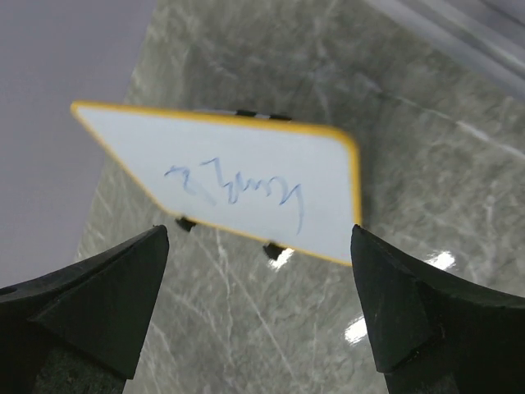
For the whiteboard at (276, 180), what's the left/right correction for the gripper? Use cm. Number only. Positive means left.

-1.0

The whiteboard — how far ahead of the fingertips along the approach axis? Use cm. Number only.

11.1

